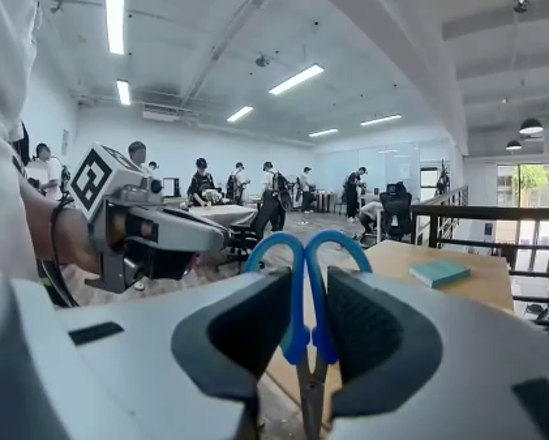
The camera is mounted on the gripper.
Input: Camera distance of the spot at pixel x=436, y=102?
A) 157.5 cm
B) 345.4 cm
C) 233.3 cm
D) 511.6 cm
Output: A)
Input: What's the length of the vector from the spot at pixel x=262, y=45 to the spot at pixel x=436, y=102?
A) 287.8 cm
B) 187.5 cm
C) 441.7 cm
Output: A)
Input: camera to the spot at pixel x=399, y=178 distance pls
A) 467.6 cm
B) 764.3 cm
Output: A)
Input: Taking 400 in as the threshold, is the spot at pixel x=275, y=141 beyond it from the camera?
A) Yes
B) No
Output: B)
